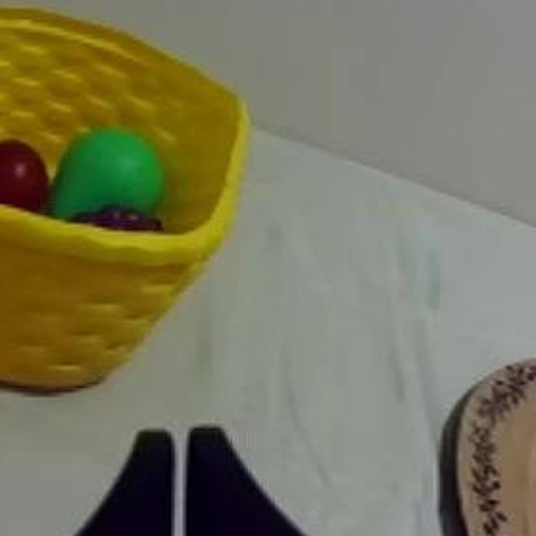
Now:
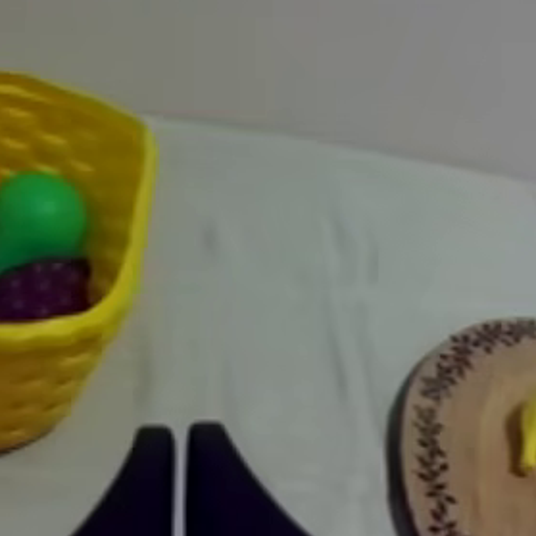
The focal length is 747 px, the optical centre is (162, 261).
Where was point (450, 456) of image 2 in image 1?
[503, 476]
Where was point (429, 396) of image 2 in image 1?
[485, 416]
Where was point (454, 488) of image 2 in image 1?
[505, 507]
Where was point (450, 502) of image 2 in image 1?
[501, 519]
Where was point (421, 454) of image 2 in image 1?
[476, 468]
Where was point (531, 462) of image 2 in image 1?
out of view
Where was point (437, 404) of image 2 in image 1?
[491, 425]
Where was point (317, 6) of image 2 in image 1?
[406, 37]
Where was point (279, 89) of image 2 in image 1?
[356, 114]
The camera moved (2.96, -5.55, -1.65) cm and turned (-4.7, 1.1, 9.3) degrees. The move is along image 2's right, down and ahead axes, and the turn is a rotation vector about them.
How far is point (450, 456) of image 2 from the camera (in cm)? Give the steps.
Match in image 1: (503, 476)
Lens distortion: too large to triangulate
Estimated depth ≈ 39.6 cm
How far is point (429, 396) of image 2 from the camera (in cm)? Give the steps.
Match in image 1: (485, 416)
Lens distortion: too large to triangulate
Estimated depth ≈ 42.9 cm
